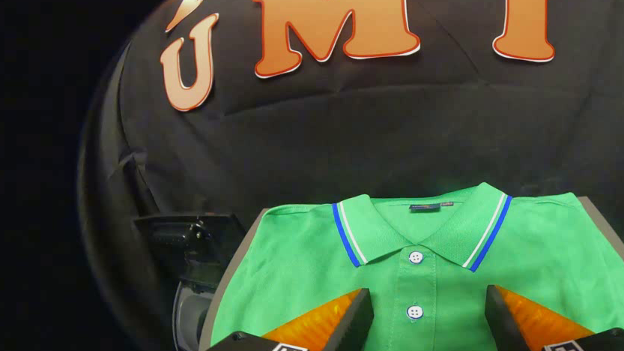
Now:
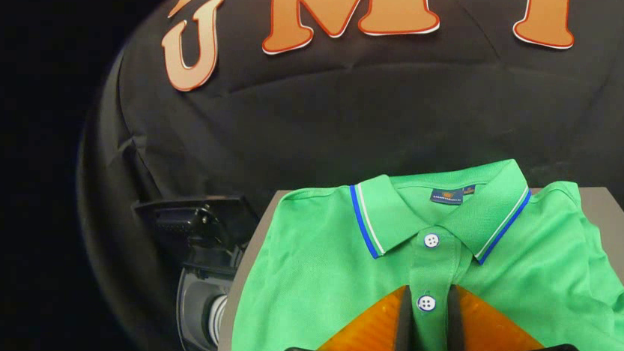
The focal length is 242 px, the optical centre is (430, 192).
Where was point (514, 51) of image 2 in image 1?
[495, 67]
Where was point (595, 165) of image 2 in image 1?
[587, 177]
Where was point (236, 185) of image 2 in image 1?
[232, 205]
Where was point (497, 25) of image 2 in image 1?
[476, 42]
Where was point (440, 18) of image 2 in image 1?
[421, 39]
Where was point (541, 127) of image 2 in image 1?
[527, 142]
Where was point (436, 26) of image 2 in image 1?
[417, 47]
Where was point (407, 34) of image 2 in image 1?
[390, 57]
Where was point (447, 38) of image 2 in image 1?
[428, 58]
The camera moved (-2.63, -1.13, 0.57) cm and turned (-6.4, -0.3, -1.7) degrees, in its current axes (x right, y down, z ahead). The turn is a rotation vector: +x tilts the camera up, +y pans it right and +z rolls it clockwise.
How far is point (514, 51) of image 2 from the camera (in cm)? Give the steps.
Same point in image 1: (495, 67)
Lens distortion: too large to triangulate
Depth ≈ 41.2 cm
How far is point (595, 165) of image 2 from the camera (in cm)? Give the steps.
Same point in image 1: (587, 177)
Lens distortion: too large to triangulate
Depth ≈ 65.7 cm
